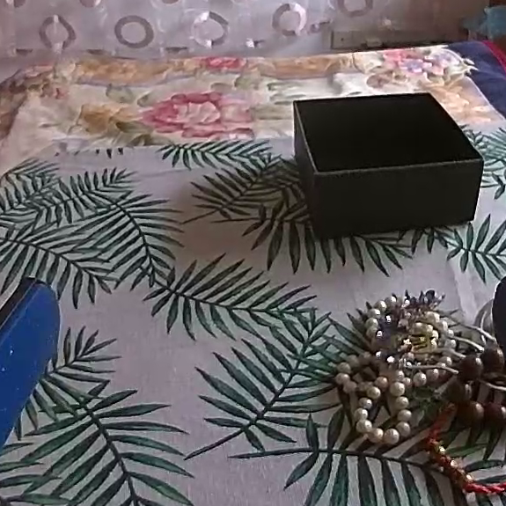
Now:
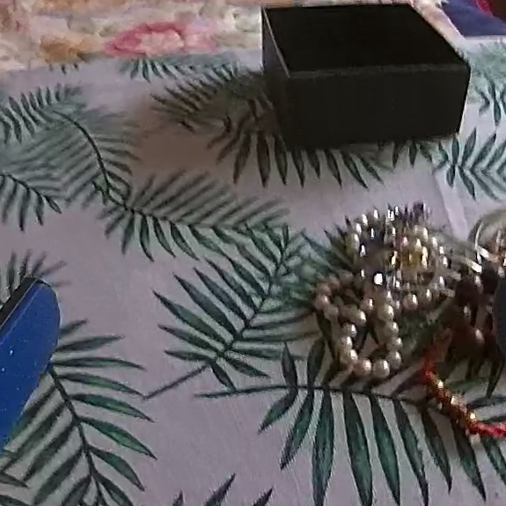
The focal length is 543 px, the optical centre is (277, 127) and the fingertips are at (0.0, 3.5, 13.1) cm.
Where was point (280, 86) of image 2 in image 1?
[310, 181]
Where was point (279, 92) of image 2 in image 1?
[309, 186]
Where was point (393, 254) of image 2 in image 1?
[406, 337]
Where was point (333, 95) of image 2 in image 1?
[357, 189]
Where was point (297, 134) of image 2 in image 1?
[325, 223]
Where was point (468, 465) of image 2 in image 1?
out of view
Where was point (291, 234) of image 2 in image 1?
[318, 317]
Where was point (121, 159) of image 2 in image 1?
[164, 245]
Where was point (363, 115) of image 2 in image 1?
[384, 206]
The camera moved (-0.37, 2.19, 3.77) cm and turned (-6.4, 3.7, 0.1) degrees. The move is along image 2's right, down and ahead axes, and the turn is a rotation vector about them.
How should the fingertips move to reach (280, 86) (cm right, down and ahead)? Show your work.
Same point in image 1: (310, 181)
Lens distortion: small
With the camera's turn undone = (310, 181) rotated by (6.4, -3.7, -0.1) degrees = (275, 120)
Parallax in y = 120 - 86 = 34 px
Pixels from centre = 120 - 127 = -7 px
Depth = (focal length * move down - pixels from centre * move ahead) / parallax = (543 * 2.19 - (-7) * 3.77) / 34 = (1189.17 - (-26.39)) / 34 = 1215.56 / 34 = 35.8 cm
Right of the camera = (x - centre x) * depth / focal length = (280 - 277) * 35.8 / 543 = 0.2 cm
Down from the camera = (y - centre y) * depth / focal length = (86 - 127) * 35.8 / 543 = -2.7 cm
Offset = (right, down, depth) - fingertips = (0.2, -2.7, 35.8) - (0.0, 3.5, 13.1) = (0.2, -6.2, 22.7) cm
Would closing now pinch that exact spot? no
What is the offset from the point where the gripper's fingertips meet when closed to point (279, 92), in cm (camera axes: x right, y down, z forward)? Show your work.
Same point in image 1: (309, 186)
Lens distortion: small
With the camera's turn undone = (309, 186) rotated by (6.4, -3.7, -0.1) degrees = (274, 125)
Parallax in y = 125 - 92 = 33 px
Pixels from centre = 125 - 127 = -2 px
Depth = (focal length * move down - pixels from centre * move ahead) / parallax = (543 * 2.19 - (-2) * 3.77) / 33 = (1189.17 - (-7.54)) / 33 = 1196.71 / 33 = 36.3 cm
Right of the camera = (x - centre x) * depth / focal length = (279 - 277) * 36.3 / 543 = 0.1 cm
Down from the camera = (y - centre y) * depth / focal length = (92 - 127) * 36.3 / 543 = -2.3 cm
Offset = (right, down, depth) - fingertips = (0.1, -2.3, 36.3) - (0.0, 3.5, 13.1) = (0.1, -5.8, 23.2) cm
Would closing now pinch that exact spot? no
